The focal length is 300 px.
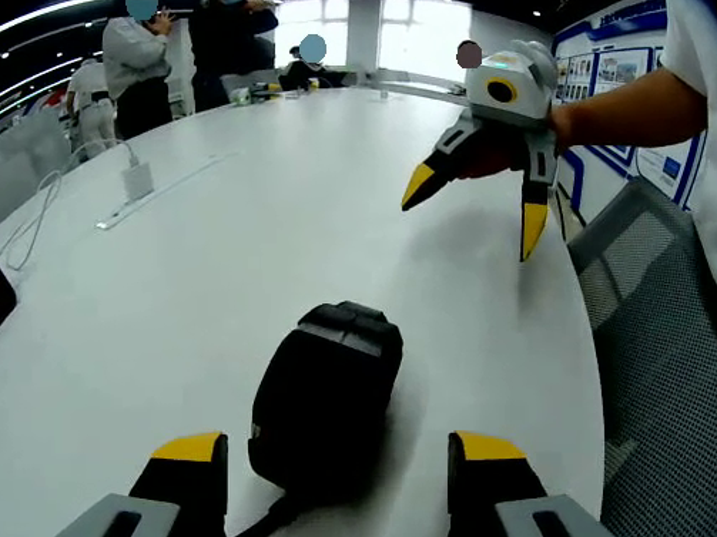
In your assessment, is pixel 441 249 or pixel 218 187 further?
pixel 218 187

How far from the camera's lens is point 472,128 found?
0.252 meters

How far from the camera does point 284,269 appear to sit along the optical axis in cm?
25.7

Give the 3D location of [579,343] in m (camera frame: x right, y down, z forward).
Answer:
(0.202, 0.063, 0.214)

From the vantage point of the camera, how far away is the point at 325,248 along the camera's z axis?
28.6 centimetres

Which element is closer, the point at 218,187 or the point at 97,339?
the point at 97,339

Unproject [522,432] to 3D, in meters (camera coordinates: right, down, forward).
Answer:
(0.108, 0.103, 0.153)

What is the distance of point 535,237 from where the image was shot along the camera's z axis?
219 mm

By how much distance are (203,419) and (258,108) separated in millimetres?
1083

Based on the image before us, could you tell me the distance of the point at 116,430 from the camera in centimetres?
12.4

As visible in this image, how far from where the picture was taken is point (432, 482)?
0.427 feet

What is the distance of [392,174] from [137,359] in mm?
414

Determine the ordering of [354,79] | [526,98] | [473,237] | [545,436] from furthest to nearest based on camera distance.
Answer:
1. [354,79]
2. [473,237]
3. [526,98]
4. [545,436]

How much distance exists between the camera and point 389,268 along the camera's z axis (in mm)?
270

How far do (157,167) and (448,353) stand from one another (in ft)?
1.966

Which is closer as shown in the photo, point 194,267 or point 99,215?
point 194,267

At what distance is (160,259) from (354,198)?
23.8cm

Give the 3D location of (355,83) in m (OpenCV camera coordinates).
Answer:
(-0.024, -3.235, 4.530)

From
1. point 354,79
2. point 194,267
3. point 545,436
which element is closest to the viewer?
point 545,436

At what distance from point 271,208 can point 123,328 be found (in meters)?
0.212

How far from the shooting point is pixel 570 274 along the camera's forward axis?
0.295 m

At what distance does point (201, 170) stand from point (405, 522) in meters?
0.536

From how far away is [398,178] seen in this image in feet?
1.446
